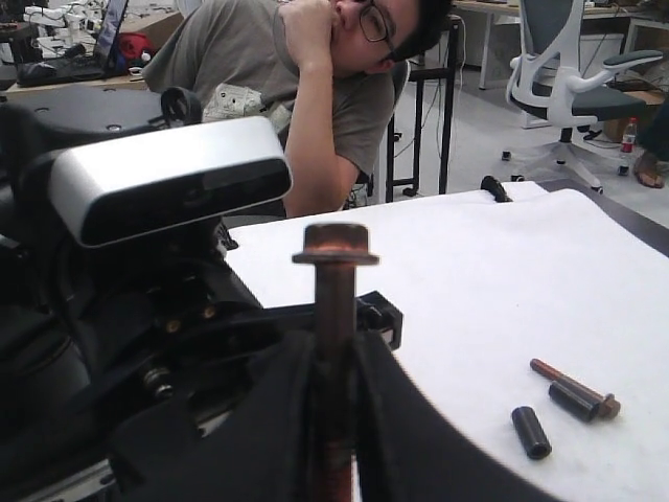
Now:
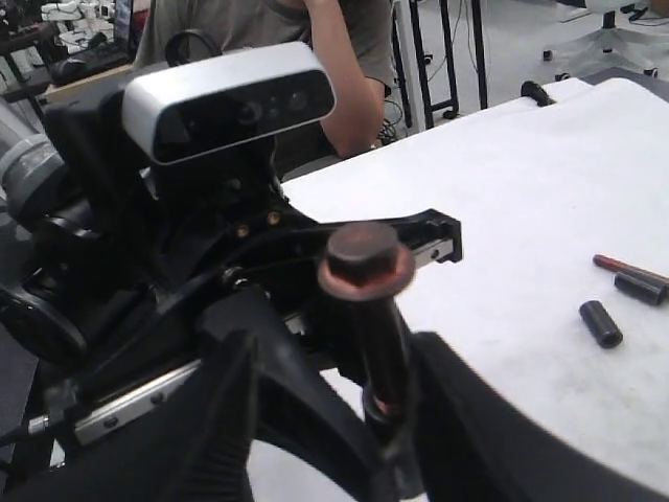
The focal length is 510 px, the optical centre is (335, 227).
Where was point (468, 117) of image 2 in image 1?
[428, 199]
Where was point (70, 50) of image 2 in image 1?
[45, 55]
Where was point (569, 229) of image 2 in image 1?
[510, 328]
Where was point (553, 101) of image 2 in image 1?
[510, 200]
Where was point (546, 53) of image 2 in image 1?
[505, 154]
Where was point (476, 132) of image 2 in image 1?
[433, 214]
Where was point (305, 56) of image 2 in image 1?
moved
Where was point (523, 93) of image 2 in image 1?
[482, 186]
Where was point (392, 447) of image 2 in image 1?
out of view
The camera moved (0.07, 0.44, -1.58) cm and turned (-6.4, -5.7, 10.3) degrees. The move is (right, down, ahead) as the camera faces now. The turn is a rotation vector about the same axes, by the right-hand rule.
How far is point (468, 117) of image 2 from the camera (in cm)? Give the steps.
In image 1: (428, 199)
Lens distortion: small
Corrected for the turn = (428, 199) rotated by (6.4, 5.7, -10.3) degrees = (471, 119)
Disparity in x = 471 − 468 = 3 px, too small to triangulate
Depth ≈ 75.3 cm
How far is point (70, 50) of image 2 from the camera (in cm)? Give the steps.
In image 1: (45, 55)
Lens distortion: small
Corrected for the turn = (45, 55) rotated by (6.4, 5.7, -10.3) degrees = (69, 51)
Disparity in x = 69 − 70 = -1 px, too small to triangulate
Depth ≈ 218.4 cm
